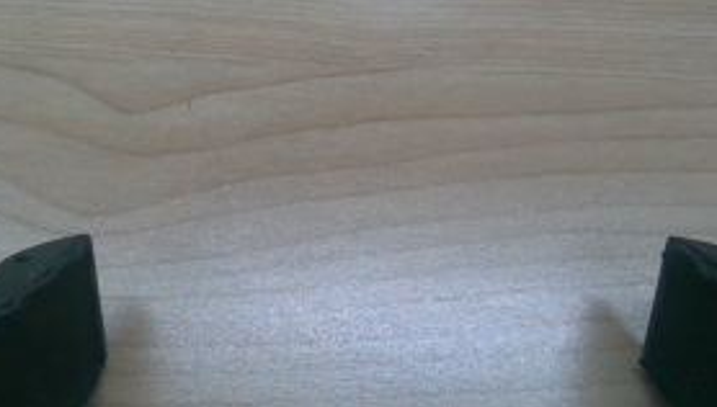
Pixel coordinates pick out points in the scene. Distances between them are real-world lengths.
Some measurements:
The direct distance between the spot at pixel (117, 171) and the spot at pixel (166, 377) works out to 2.0 inches.
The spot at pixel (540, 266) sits 5.0 inches from the camera.
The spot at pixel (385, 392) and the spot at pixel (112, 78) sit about 4.1 inches from each other.
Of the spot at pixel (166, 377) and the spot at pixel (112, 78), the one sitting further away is the spot at pixel (112, 78).
